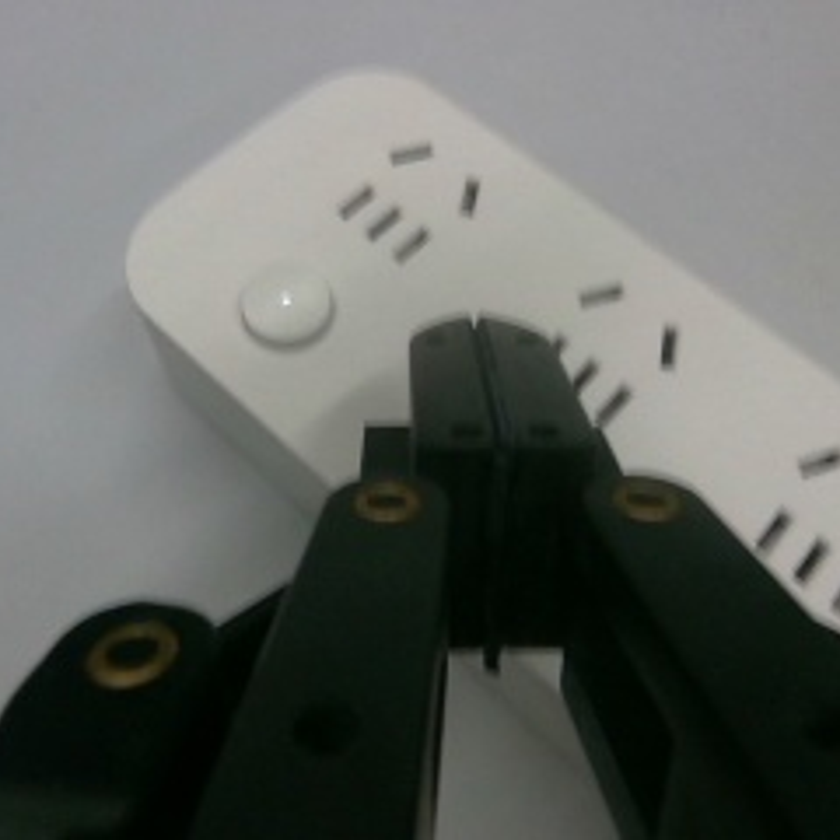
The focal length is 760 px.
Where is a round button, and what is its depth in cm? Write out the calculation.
Pixel: (288, 295)
Edge pixels: (243, 306), (334, 306)
Apparent size = 334 - 243 = 91 px
Real size ≈ 1.4 cm
Distance = focal length · real size / apparent size = 760 · 1.4 / 91 = 11.7 cm
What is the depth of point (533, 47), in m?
0.19
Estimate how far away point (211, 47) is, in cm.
18.5
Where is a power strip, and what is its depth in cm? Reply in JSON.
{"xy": [372, 222], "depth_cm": 12.9}
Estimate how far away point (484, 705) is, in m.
0.13
